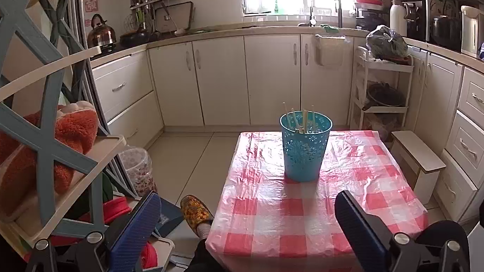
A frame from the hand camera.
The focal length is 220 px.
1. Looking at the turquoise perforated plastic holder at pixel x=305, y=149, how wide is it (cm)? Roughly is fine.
approximately 11 cm
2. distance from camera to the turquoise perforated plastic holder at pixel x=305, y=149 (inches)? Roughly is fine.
approximately 20 in
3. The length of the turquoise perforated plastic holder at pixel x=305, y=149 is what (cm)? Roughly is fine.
approximately 20 cm
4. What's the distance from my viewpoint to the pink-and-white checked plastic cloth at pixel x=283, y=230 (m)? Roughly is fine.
approximately 0.43 m
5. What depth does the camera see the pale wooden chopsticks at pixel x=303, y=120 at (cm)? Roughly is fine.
approximately 58 cm
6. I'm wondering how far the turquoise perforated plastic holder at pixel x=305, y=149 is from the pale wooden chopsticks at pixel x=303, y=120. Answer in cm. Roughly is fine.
approximately 11 cm
